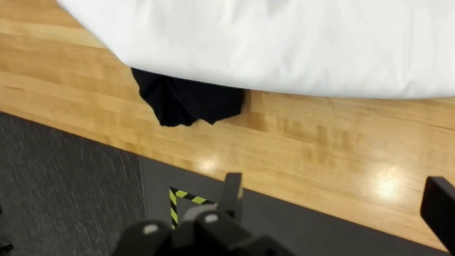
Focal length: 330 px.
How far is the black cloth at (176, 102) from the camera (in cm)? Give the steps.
Real size ≈ 13.4 cm
Edges: (140, 95), (238, 114)
Size in pixels = √((238 − 140)² + (114 − 95)²) = 100 px
Distance from the camera = focal length × real size / size in pixels = 330 × 13.4 / 100 = 44.2 cm
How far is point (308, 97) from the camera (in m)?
0.403
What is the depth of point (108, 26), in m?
0.376
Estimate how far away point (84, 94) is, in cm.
58.1
